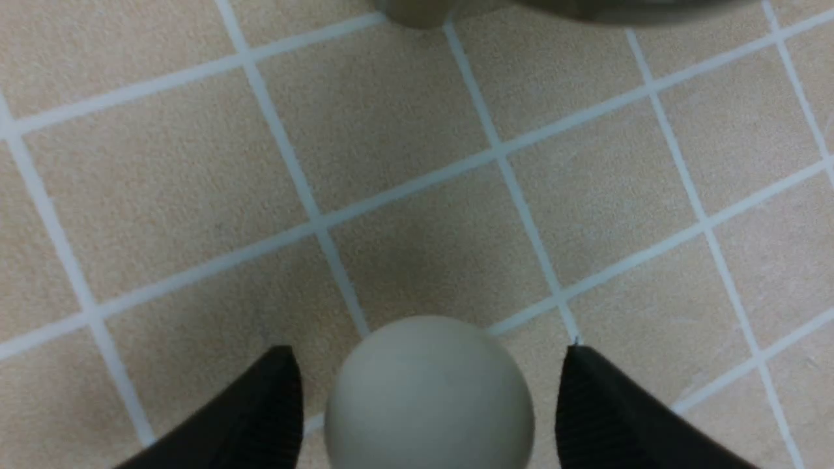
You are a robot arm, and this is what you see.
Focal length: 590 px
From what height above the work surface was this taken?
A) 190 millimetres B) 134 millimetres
B)
